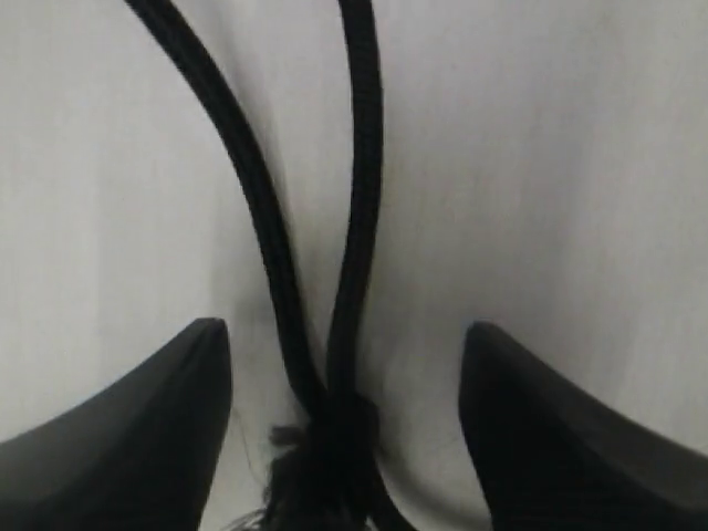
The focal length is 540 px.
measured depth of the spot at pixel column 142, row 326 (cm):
15
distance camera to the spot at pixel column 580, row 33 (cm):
12
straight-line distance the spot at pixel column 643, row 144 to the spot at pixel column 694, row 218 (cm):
2
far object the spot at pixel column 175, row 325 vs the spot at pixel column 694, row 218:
spot at pixel column 175, row 325
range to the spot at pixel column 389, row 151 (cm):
13
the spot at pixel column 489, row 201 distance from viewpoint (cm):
13
